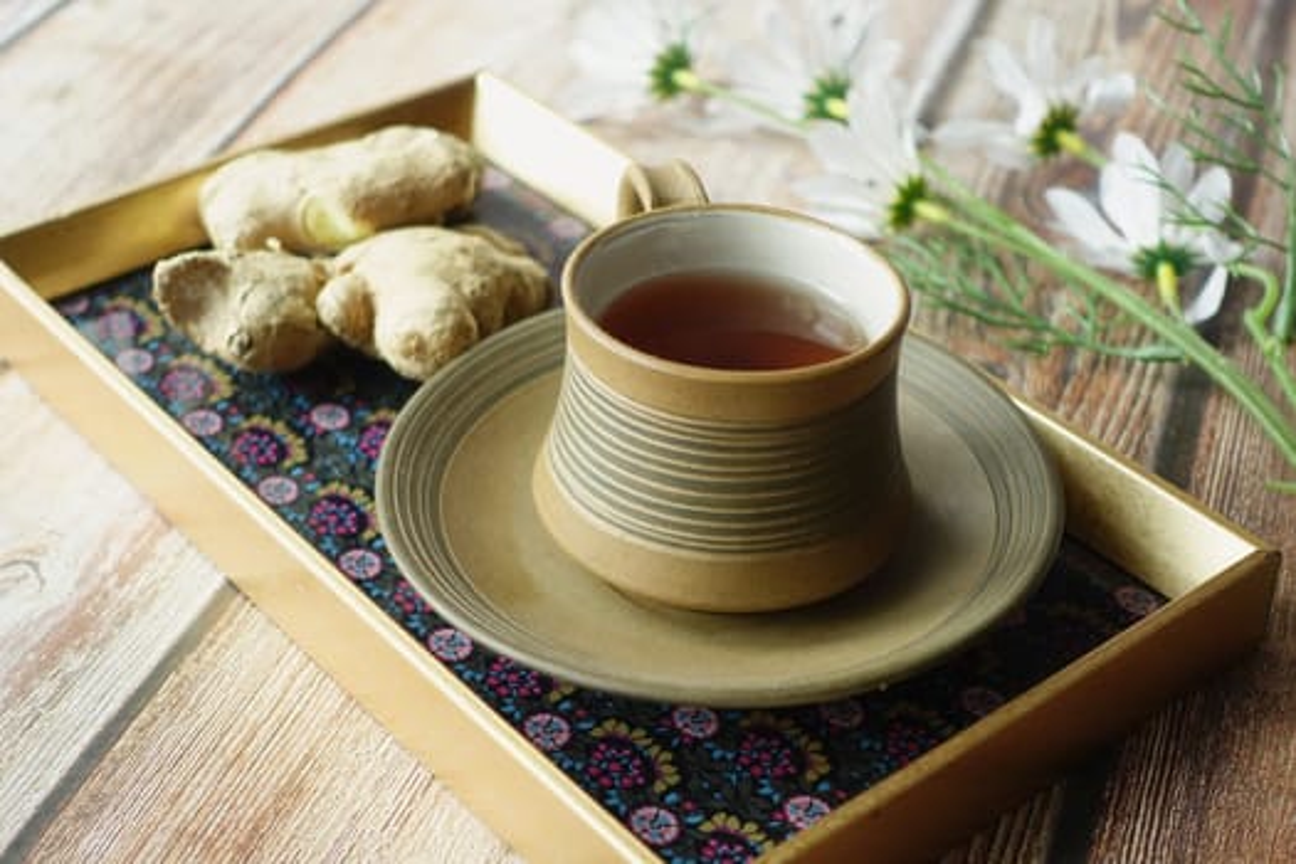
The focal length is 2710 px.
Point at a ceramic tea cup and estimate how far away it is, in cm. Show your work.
Location: (726, 403)
Edge pixels: (682, 166), (746, 610)
Size in the image = sqrt((746 - 682)**2 + (610 - 166)**2) = 449 px
Physical size ~ 9.9 cm
Distance = focal length * physical size / size in the image = 2710 * 9.9 / 449 = 59.8 cm
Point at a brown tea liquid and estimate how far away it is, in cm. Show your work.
Location: (731, 322)
Edge pixels: (603, 312), (862, 336)
Size in the image = sqrt((862 - 603)**2 + (336 - 312)**2) = 260 px
Physical size ~ 6.0 cm
Distance = focal length * physical size / size in the image = 2710 * 6.0 / 260 = 62.5 cm
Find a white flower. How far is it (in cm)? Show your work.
Location: (1040, 99)
Edge pixels: (939, 141), (1126, 72)
Size in the image = sqrt((1126 - 939)**2 + (141 - 72)**2) = 199 px
Physical size ~ 6.0 cm
Distance = focal length * physical size / size in the image = 2710 * 6.0 / 199 = 81.7 cm
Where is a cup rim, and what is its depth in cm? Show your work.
Location: (714, 371)
Edge pixels: (561, 285), (909, 314)
Size in the image = sqrt((909 - 561)**2 + (314 - 285)**2) = 349 px
Physical size ~ 7.5 cm
Distance = focal length * physical size / size in the image = 2710 * 7.5 / 349 = 58.2 cm
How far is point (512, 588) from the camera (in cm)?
61.1
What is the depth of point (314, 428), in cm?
70.0
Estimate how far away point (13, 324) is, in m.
0.723
